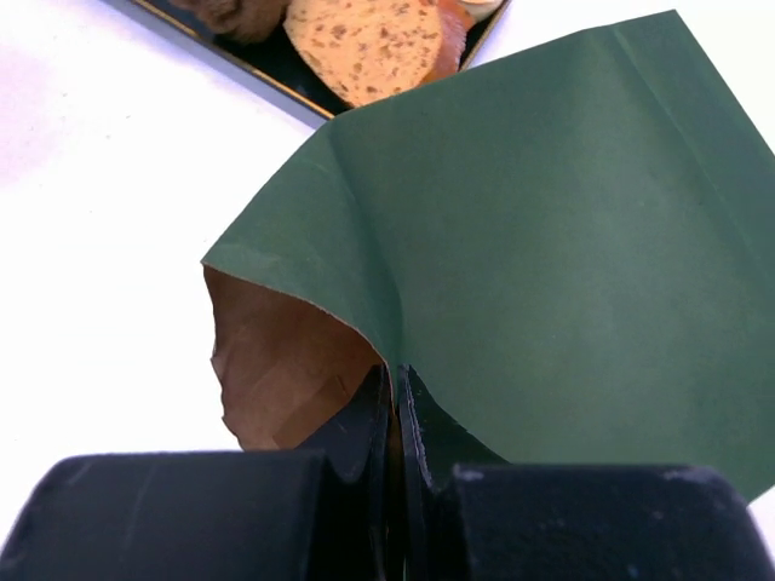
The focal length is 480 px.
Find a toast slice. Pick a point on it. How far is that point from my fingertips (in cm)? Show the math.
Where the fingertips would meet: pixel (392, 355), depth ≈ 14.9 cm
Toast slice: pixel (372, 49), depth ≈ 28.9 cm
Ahead = object depth - fingertip depth = 28.9 - 14.9 = 14.0 cm
Right of the fingertips ≈ -1.4 cm
Down from the fingertips ≈ -17.0 cm
Total distance = sqrt(ahead^2 + right^2 + down^2) = sqrt(14.0^2 + (-1.4)^2 + (-17.0)^2) = 22.1 cm
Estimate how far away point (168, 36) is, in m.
0.32
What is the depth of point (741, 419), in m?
0.18
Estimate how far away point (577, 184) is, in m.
0.17
